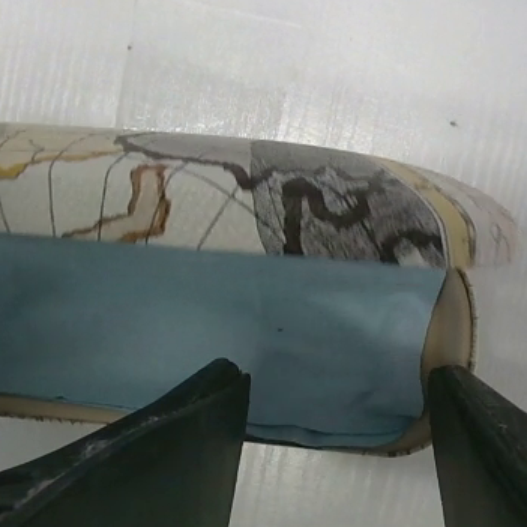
Q: lateral offset of the light blue cloth seen at (74,322) from the gripper fingers? Reply in plain English.
A: That's 7 cm to the left.
Q: Ignoring left-right and up-down, how far ahead of the fingers along the gripper's pointing direction is the light blue cloth seen at (74,322)? Reply in plain English.
A: 2 cm more.
